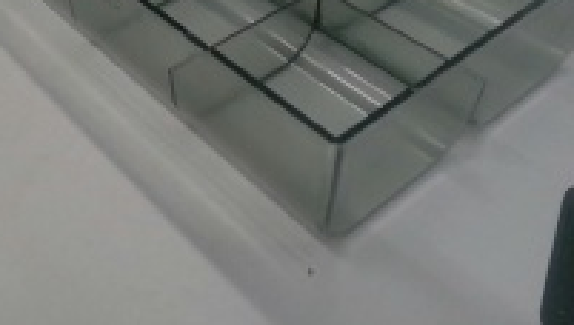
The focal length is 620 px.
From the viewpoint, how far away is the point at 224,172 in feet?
0.609

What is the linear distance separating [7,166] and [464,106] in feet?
0.437

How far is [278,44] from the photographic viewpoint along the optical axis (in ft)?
0.664

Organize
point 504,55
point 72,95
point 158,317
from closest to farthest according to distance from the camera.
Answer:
point 158,317 < point 504,55 < point 72,95

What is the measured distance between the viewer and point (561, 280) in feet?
0.294

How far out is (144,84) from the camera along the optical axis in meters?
0.202

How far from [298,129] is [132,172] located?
6.7cm

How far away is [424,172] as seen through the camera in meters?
0.191

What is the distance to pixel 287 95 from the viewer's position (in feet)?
0.667

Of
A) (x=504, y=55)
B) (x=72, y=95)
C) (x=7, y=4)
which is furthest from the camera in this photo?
(x=7, y=4)

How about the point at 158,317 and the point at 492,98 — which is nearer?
the point at 158,317

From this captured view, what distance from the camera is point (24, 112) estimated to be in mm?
197

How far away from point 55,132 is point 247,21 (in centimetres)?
8.1

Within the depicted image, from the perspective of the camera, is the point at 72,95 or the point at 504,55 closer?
the point at 504,55

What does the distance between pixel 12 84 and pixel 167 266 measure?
0.095 meters

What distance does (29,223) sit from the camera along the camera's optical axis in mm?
168

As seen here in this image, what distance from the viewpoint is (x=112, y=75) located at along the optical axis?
0.694ft

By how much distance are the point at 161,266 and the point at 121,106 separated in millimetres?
65

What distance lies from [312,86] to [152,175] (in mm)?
60

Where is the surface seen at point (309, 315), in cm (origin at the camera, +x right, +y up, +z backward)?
(0.5, -3.8, -15.8)

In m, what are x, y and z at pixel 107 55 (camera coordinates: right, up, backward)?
(-0.064, 0.038, -0.214)

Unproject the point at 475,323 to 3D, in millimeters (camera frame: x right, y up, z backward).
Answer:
(45, -39, -161)

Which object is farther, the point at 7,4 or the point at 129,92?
the point at 7,4
